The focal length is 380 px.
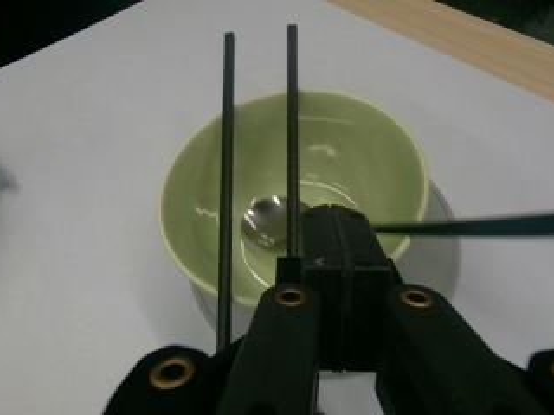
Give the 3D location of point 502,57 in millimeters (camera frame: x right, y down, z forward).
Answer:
(209, -139, 337)

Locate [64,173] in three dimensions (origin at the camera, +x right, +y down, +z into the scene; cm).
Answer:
(-16.5, -2.6, 29.9)

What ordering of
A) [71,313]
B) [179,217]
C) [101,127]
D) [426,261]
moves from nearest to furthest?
1. [179,217]
2. [426,261]
3. [71,313]
4. [101,127]

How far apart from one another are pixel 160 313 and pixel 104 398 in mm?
49

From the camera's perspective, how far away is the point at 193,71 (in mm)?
352

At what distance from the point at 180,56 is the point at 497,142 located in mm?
291

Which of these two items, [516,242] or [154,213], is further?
[154,213]

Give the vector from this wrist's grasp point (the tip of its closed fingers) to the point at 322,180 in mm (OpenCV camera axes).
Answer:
(15, -23, 118)

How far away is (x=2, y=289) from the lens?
0.809 feet

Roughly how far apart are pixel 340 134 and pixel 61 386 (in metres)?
0.20

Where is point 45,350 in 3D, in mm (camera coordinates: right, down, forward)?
(-132, 82, 219)

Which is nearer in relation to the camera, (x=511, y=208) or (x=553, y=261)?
(x=553, y=261)

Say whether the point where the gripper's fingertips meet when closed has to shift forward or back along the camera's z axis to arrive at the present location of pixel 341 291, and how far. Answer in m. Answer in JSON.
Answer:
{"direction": "back", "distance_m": 0.037}

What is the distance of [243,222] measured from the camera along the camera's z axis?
22.4cm

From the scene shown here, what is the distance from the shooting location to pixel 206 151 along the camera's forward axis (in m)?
0.20

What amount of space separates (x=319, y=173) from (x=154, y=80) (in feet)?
0.69

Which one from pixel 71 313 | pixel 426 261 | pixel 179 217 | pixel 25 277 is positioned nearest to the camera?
pixel 179 217

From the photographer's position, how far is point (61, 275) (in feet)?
0.81

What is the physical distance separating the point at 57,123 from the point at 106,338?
213mm

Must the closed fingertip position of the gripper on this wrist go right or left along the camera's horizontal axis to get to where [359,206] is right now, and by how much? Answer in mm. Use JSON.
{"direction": "right", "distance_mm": 35}

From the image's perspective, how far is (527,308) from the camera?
0.622 feet

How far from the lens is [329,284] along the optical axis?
0.248 feet

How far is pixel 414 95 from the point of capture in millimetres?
292

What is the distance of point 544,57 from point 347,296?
0.38 m

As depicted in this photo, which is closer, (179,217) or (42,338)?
(179,217)

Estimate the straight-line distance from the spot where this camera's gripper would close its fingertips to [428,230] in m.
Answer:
0.05

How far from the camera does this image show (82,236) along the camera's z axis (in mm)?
261
